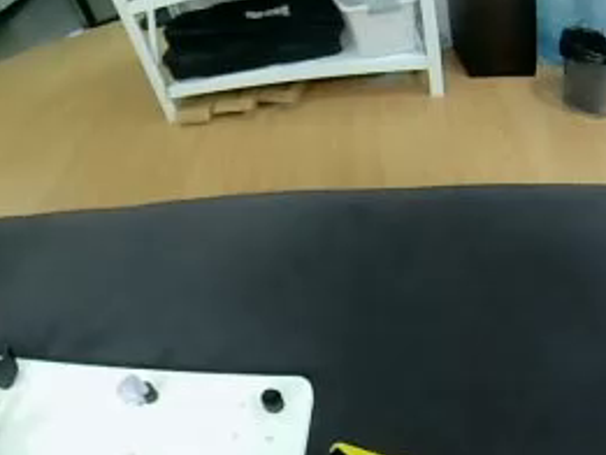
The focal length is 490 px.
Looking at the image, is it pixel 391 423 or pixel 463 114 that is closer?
pixel 391 423

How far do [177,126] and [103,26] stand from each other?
2169 mm

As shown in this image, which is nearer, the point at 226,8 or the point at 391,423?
the point at 391,423

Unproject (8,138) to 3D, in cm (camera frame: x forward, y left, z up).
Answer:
(244.7, 165.9, 56.5)

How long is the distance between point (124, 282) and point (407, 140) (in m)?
1.48

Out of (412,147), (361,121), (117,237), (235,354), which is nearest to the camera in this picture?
(235,354)

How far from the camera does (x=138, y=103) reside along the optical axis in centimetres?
232.5

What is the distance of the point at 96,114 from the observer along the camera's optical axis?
7.692ft

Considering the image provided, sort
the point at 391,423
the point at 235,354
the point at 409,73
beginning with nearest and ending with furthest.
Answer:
the point at 391,423 < the point at 235,354 < the point at 409,73

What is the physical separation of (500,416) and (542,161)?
149.1 cm

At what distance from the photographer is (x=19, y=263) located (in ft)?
1.35

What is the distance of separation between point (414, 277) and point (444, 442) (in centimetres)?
11.6

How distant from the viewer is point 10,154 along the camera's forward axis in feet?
7.48

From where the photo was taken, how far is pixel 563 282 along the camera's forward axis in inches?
11.97

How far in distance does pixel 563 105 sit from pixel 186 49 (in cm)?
156.1

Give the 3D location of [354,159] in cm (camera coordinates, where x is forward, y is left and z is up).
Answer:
(168.5, -18.1, 23.4)

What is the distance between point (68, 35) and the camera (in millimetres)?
3658

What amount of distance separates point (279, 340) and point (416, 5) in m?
1.74

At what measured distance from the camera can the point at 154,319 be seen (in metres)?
0.34

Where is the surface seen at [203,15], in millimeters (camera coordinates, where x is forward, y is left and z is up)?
(2026, 392, 956)

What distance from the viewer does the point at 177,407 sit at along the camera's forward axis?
0.27 metres

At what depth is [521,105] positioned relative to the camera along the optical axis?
1.76 m

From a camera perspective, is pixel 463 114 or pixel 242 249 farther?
pixel 463 114
